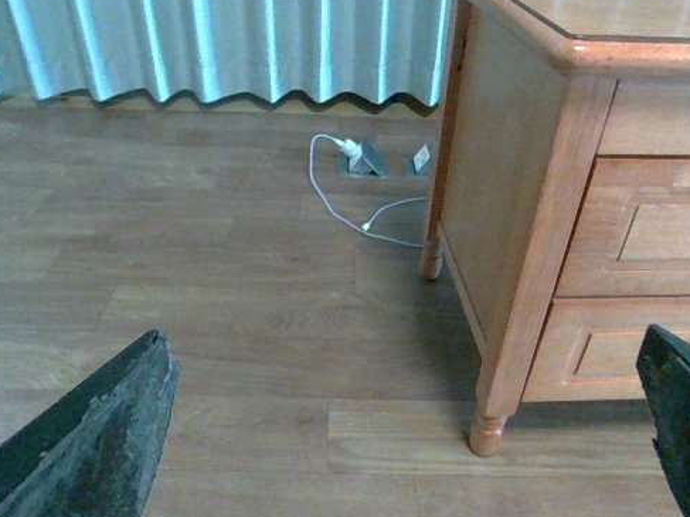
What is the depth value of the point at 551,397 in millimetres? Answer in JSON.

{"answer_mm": 627}

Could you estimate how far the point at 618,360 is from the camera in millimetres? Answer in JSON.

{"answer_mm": 594}

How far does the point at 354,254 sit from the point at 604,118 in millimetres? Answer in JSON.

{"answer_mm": 658}

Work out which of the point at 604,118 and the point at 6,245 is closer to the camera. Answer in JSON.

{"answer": "point at 604,118"}

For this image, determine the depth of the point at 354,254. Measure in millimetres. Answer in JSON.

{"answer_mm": 1051}

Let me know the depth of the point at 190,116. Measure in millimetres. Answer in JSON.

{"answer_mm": 1556}

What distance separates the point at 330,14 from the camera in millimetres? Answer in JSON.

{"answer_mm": 1462}

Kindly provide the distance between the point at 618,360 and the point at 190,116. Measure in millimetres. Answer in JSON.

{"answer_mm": 1299}

